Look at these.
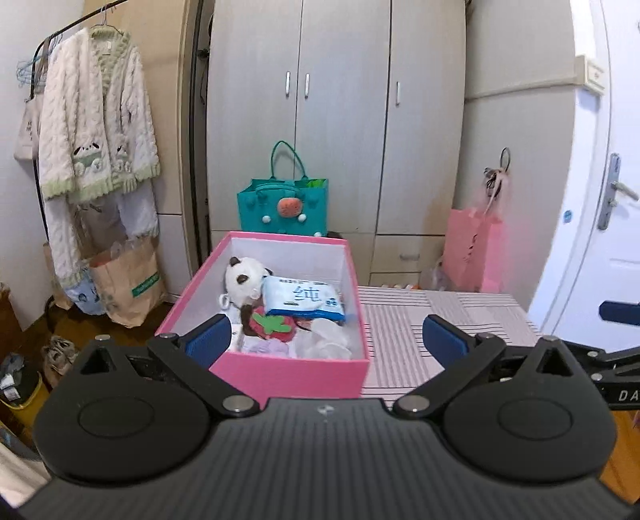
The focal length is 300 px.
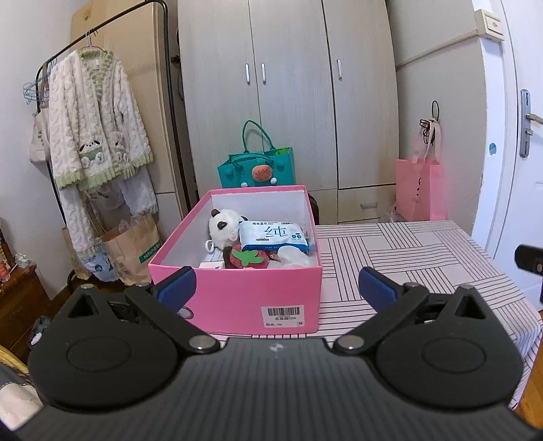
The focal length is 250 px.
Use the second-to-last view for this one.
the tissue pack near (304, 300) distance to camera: 0.439 meters
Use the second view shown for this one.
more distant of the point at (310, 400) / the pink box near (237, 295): The pink box near (237, 295)
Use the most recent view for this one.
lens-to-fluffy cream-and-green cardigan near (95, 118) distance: 0.853 meters
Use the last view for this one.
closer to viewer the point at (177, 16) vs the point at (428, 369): The point at (428, 369)
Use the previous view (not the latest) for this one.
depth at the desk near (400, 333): 0.456 meters
